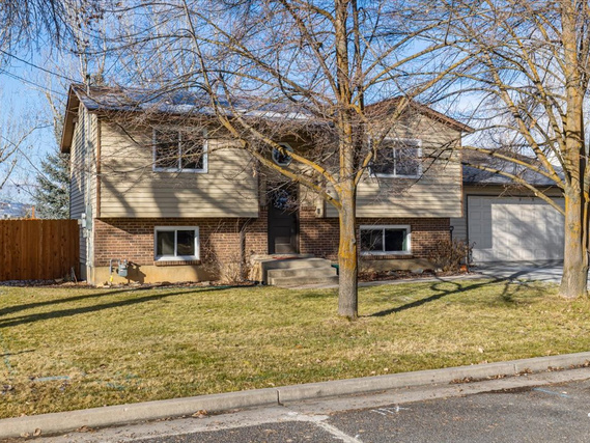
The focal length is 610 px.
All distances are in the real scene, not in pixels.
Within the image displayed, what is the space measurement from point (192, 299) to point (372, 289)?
4003 mm

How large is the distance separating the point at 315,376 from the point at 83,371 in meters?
2.49

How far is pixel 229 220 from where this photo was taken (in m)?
17.0

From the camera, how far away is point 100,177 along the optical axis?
1515 cm

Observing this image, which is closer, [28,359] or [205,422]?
[205,422]

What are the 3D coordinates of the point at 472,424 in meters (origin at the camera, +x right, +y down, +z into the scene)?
(1.49, 1.70, 5.12)

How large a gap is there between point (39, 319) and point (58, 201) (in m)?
21.9

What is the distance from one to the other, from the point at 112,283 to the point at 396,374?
1081cm

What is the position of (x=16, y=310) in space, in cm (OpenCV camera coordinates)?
(-491, 157, 1078)

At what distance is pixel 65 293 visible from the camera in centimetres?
1333

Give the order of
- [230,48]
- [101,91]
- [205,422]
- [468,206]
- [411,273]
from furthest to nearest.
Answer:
[468,206], [411,273], [101,91], [230,48], [205,422]

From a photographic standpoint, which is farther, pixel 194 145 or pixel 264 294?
pixel 264 294

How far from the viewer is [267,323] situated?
9.64m

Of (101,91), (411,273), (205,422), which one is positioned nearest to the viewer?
(205,422)

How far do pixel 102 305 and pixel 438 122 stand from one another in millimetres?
7185

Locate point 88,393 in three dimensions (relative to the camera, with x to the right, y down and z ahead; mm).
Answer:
(-1948, 1625, 5782)

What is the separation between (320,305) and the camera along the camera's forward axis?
11.4 m

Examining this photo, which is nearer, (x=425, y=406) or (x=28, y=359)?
(x=425, y=406)

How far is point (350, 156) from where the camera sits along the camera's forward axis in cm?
930

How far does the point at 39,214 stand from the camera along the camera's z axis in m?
32.0

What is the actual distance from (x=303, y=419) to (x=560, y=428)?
2.12 m

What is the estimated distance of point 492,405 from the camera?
224 inches

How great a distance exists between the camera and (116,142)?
14.7m
